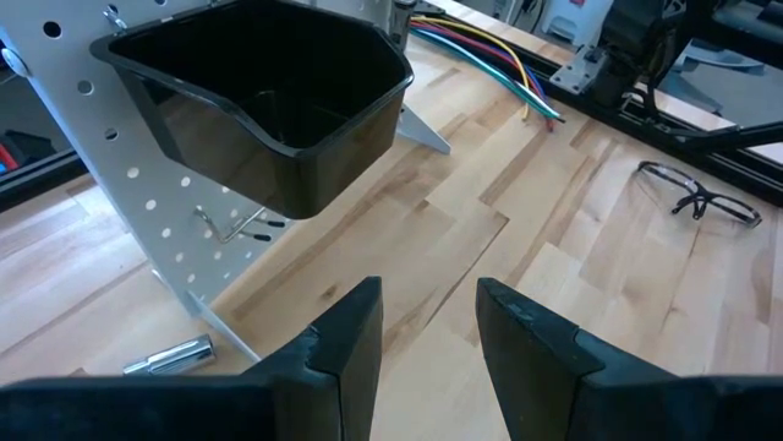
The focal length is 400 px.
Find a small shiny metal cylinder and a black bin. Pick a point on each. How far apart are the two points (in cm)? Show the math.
Small shiny metal cylinder: at (191, 354), depth ≈ 28.6 cm
Black bin: at (286, 75), depth ≈ 23.6 cm
Gap in the image plane ≈ 20.1 cm
Depth gap = 28.6 - 23.6 = 5.0 cm
Distance = √(gap in the image plane² + depth gap²) = √(20.1² + 5.0²) = 20.7 cm
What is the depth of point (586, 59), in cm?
65.2
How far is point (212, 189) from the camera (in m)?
0.267
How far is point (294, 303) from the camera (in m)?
0.338
